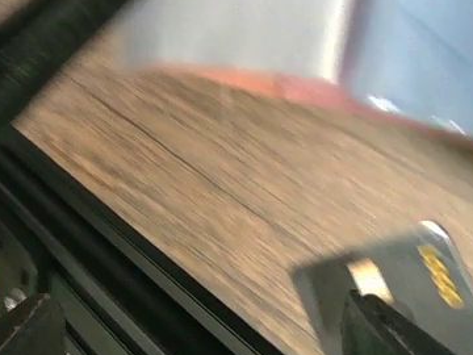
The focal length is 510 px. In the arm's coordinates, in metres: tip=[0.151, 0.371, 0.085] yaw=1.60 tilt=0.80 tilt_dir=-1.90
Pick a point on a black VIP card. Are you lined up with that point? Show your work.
Black VIP card: pixel (414, 271)
Where the gripper would land if lowered vertically: (376, 229)
Gap right in the image ≈ 0.012 m
Gap up in the image ≈ -0.009 m
Image right, in the arm's axes = (cos(yaw), sin(yaw)) = (cos(1.60), sin(1.60)) = (-0.029, 1.000)
Image up, in the arm's axes = (-sin(yaw), cos(yaw)) = (-1.000, -0.029)
Move = gap right * image right + gap up * image up = 0.012 * (-0.029, 1.000) + (-0.009) * (-1.000, -0.029) = (0.009, 0.012) m
Target = tip + move = (0.151, 0.371) + (0.009, 0.012) = (0.160, 0.383) m
Length of the move = sqrt(0.009^2 + 0.012^2) = 0.015 m
Lined up (within 0.02 m)? 0.015 < 0.02, so yes
